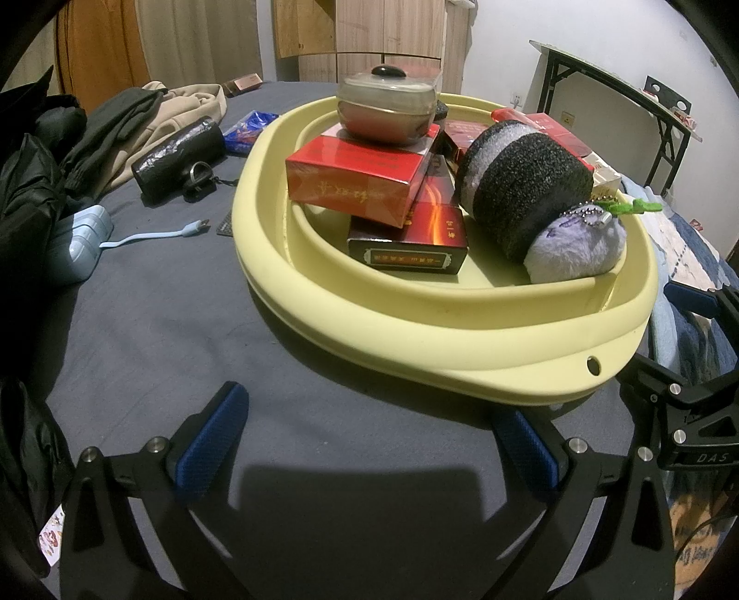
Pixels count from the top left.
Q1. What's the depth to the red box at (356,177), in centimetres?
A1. roughly 9.6 centimetres

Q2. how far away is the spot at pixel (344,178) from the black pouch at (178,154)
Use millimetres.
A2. roughly 172 millimetres

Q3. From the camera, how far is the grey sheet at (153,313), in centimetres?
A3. roughly 11.8 centimetres

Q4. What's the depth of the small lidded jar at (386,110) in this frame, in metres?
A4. roughly 0.088 metres

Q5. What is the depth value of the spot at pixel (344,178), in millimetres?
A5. roughly 97 millimetres

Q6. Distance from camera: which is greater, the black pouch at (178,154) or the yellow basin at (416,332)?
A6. the black pouch

